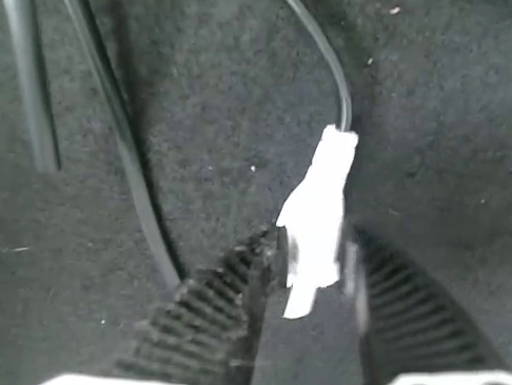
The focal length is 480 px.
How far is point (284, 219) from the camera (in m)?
0.131
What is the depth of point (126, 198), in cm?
13.5
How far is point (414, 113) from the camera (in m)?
0.122
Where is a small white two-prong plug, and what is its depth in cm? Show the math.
Location: (318, 214)
Endpoints: (298, 318), (324, 128)
Apparent span = sqrt((324 - 298)^2 + (318 - 128)^2) = 192 px
Real span: about 5.3 cm
Distance from the camera = focal length * real span / apparent span = 480 * 5.3 / 192 = 13.2 cm
